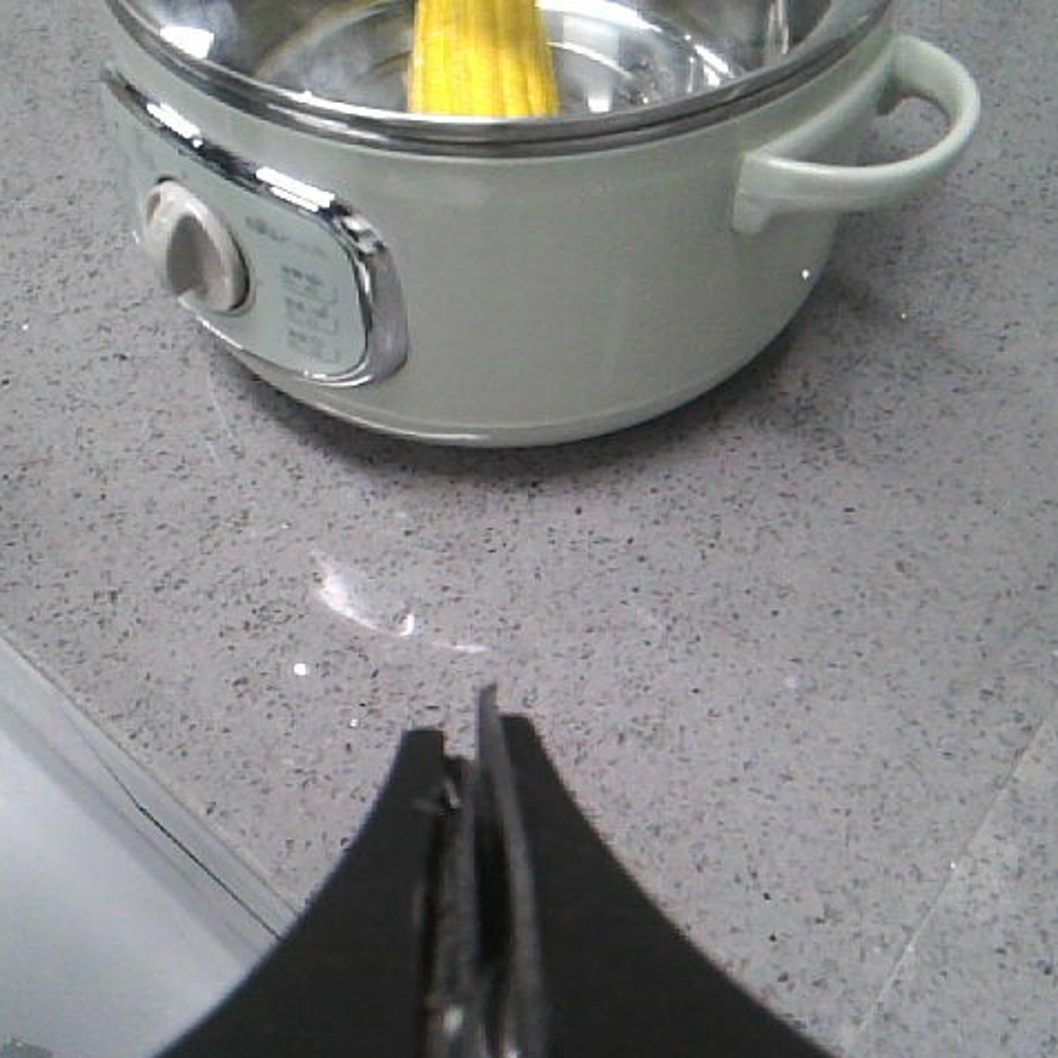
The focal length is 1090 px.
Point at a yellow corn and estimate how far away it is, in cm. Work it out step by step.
Position in the image: (484, 61)
Opposite edges: (413, 59), (551, 59)
Apparent size = 551 - 413 = 138 px
Actual size ≈ 4.5 cm
Depth = focal length · actual size / apparent size = 1090 · 4.5 / 138 = 35.5 cm
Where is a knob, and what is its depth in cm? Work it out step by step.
Position in the image: (197, 257)
Opposite edges: (157, 184), (225, 312)
Apparent size = √((225 - 157)² + (312 - 184)²) = 145 px
Actual size ≈ 3.9 cm
Depth = focal length · actual size / apparent size = 1090 · 3.9 / 145 = 29.3 cm
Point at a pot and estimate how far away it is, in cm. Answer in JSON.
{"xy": [428, 277], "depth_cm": 29.1}
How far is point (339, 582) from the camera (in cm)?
35.1
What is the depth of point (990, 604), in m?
0.341
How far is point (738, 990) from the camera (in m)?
0.069
